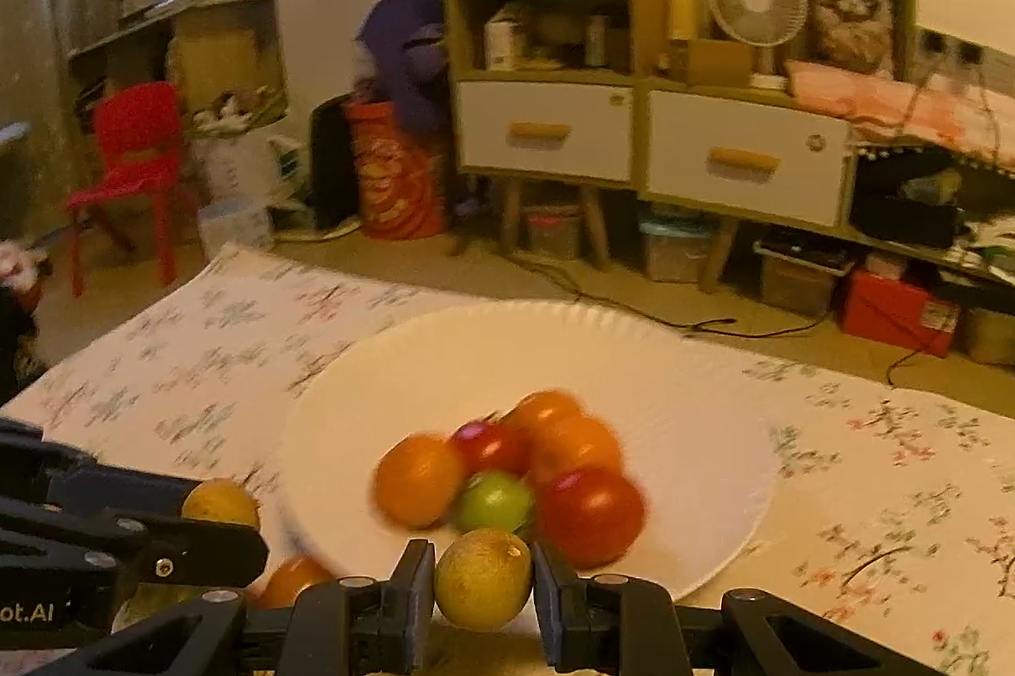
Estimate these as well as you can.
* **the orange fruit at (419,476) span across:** 0.038m
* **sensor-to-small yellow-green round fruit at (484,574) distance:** 0.136m
